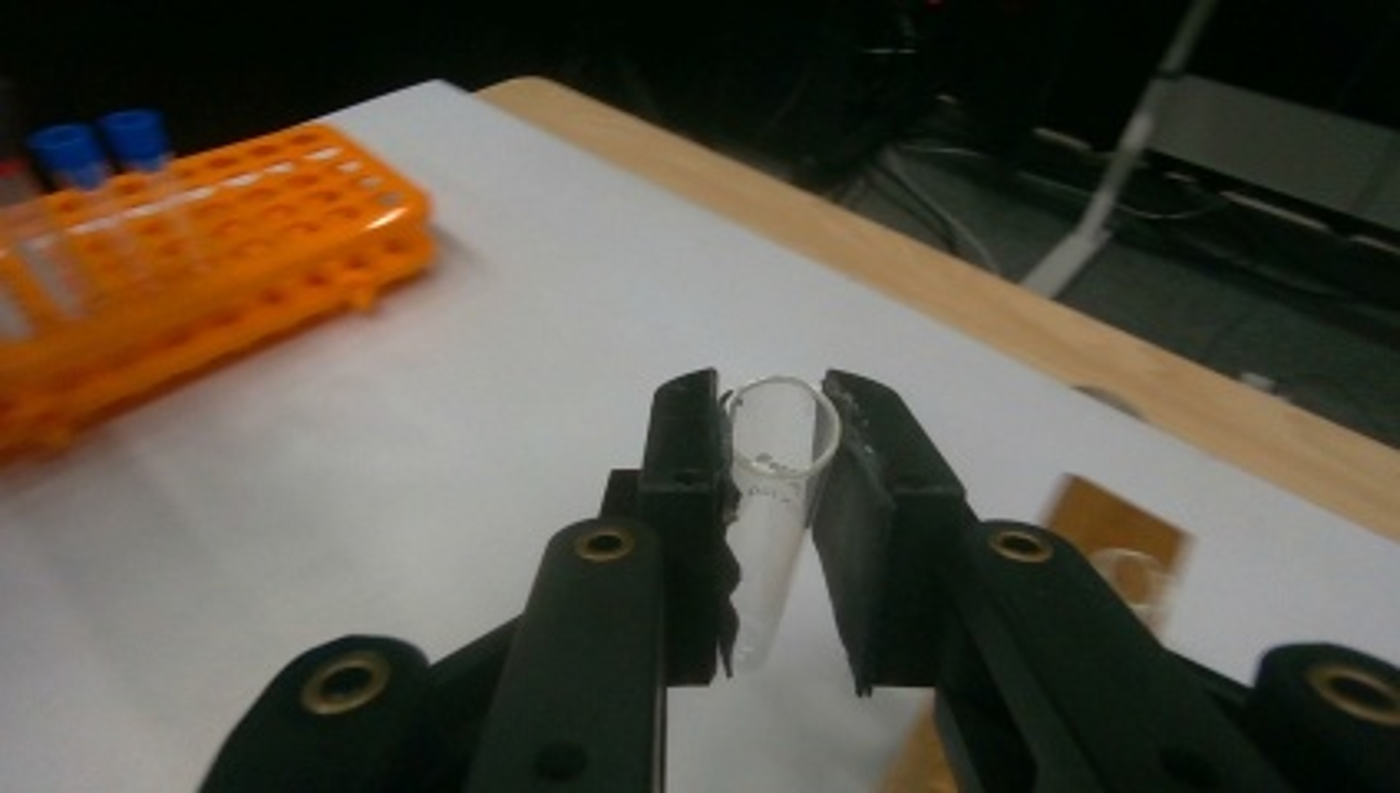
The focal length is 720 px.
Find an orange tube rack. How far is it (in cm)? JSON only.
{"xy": [259, 249], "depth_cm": 33.9}
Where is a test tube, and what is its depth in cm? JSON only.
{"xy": [784, 421], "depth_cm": 9.6}
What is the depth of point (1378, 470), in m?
0.362
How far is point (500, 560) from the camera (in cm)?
27.9
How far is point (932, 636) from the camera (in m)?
0.079
